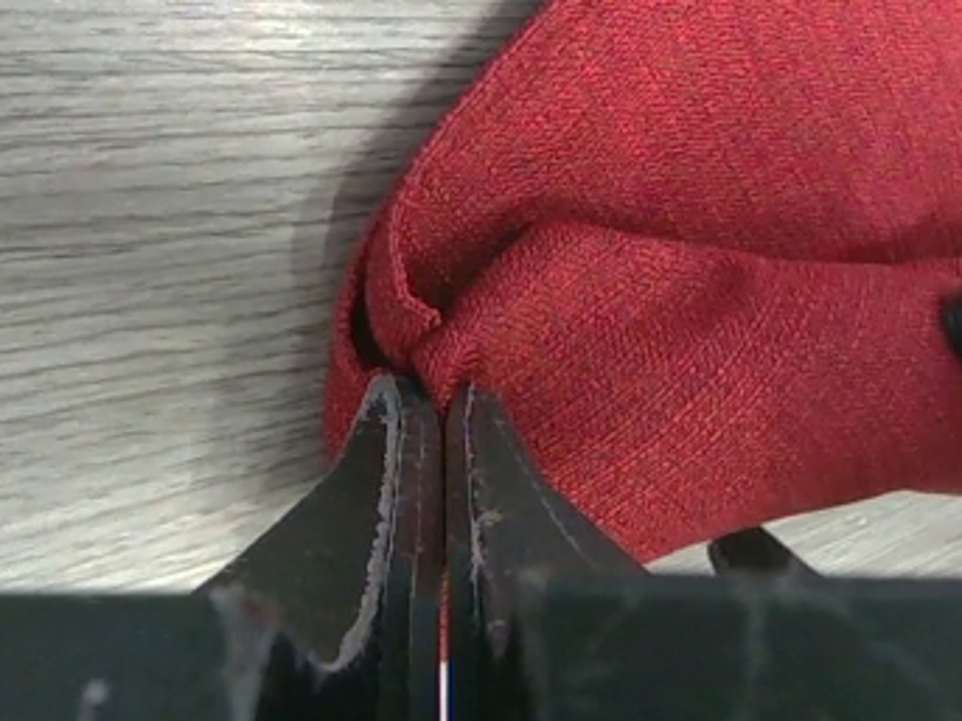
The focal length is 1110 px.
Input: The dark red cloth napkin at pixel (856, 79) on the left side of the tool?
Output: no
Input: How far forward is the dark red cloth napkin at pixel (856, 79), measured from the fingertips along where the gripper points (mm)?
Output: 66 mm
